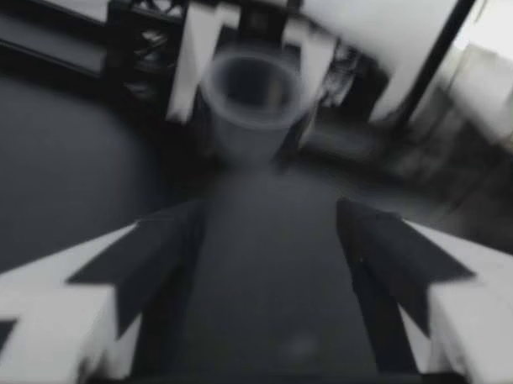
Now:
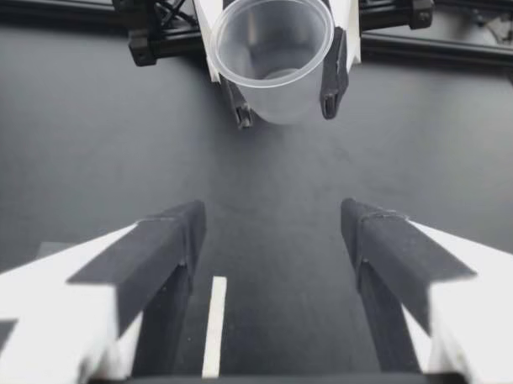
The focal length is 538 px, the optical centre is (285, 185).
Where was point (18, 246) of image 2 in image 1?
out of view
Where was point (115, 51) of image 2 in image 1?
[72, 103]
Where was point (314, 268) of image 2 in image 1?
[240, 337]
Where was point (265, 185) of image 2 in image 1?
[201, 251]
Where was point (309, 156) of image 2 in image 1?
[247, 231]
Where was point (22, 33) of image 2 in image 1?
out of view
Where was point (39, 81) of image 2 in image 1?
out of view
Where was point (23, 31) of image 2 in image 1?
out of view
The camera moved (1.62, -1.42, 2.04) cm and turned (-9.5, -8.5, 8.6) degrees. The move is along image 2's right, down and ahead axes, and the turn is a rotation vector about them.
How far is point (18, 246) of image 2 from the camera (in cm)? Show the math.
Match in image 1: out of view, so can't triangulate
Depth by eye ≈ 35.0 cm
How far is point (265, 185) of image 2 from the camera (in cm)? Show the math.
Match in image 1: (201, 251)
Lens distortion: small
Corrected for the turn = (201, 251) rotated by (9.5, 8.5, -8.6) degrees = (286, 167)
Disparity in x = 286 − 265 = 21 px
Pixels from centre = 286 − 285 = 1 px
Depth = (focal length × move right − pixels from centre × move ahead) ÷ disparity = (538 × 1.62 − 1 × 2.04) ÷ 21 = (871.56 − 2.04) ÷ 21 = 869.52 ÷ 21 = 41.4 cm
